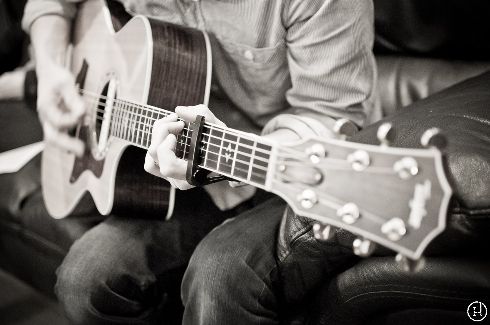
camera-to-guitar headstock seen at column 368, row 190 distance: 35.1 cm
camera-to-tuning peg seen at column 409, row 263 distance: 33.6 cm
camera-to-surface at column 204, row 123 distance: 43.5 cm
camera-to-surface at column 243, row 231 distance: 51.8 cm
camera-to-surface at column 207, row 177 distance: 45.7 cm
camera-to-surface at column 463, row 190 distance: 36.7 cm
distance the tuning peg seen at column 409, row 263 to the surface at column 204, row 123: 20.8 cm
